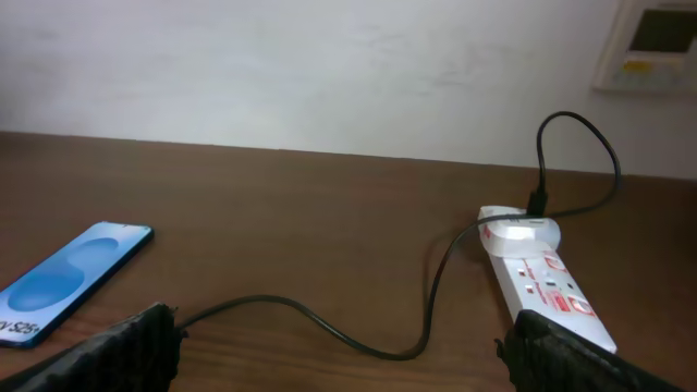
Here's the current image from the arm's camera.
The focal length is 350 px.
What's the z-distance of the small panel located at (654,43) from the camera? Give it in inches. Looks like 19.5 in.
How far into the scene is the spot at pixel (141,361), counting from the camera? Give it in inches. 3.1 in.
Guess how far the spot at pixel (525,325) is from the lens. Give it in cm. 8.8 cm from the camera.
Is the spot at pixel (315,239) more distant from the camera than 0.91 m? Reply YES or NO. NO.
